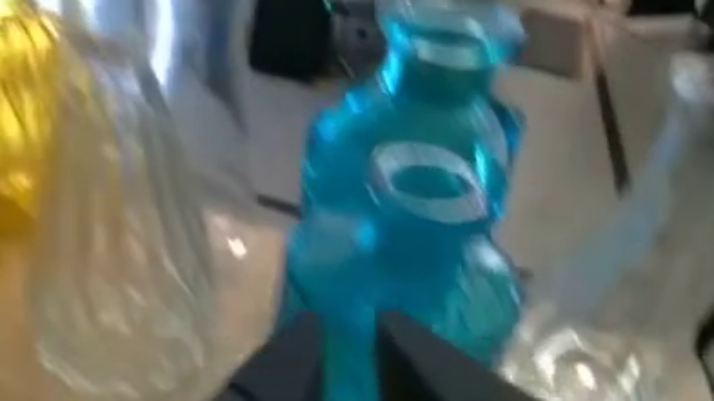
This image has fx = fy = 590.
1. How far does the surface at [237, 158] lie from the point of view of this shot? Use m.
0.251
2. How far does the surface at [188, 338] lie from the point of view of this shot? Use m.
0.202
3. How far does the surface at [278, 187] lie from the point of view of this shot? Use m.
2.063
